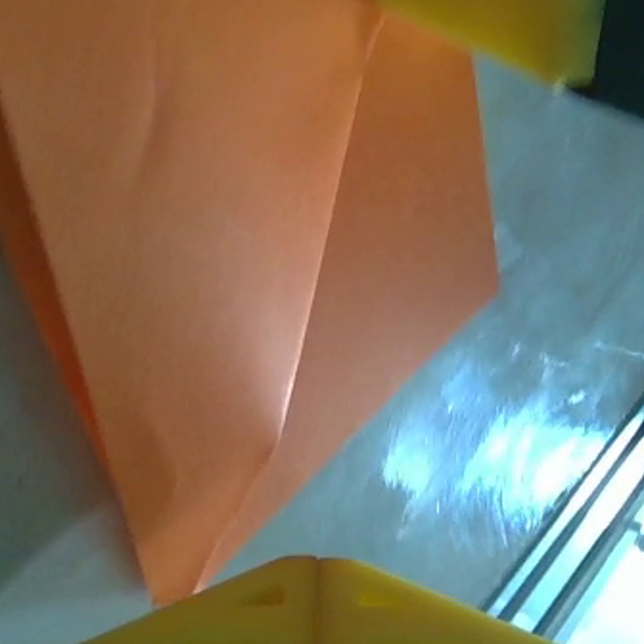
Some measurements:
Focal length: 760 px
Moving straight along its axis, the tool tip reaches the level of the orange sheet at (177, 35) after 0.032 meters.
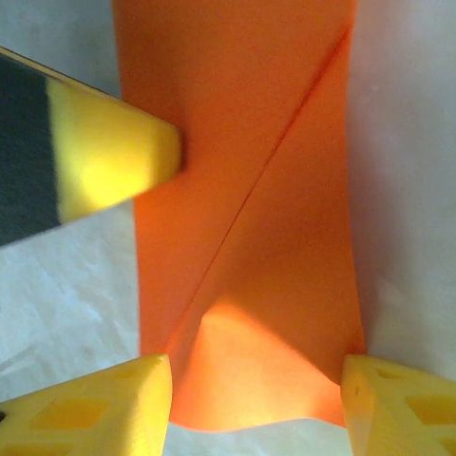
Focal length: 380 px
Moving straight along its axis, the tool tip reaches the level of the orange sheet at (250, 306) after 0.018 meters.
